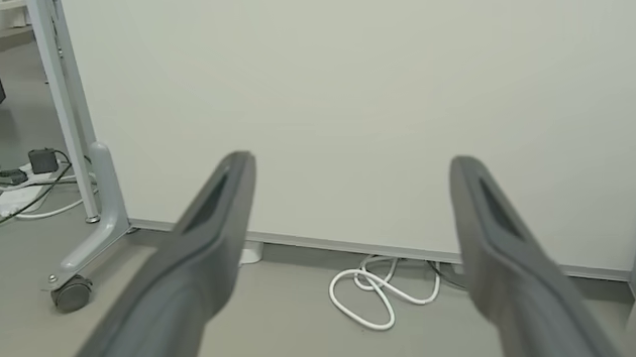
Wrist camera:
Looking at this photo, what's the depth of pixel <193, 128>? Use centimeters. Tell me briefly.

86.9 cm.

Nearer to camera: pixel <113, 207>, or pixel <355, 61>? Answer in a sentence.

Pixel <355, 61> is nearer.

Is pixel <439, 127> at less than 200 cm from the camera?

yep

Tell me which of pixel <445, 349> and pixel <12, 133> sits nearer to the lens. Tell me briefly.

Looks like pixel <445, 349>.

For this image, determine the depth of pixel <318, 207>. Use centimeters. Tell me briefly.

86.7 cm, roughly.

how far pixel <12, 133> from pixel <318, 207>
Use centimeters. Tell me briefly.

Just about 144.2 cm.

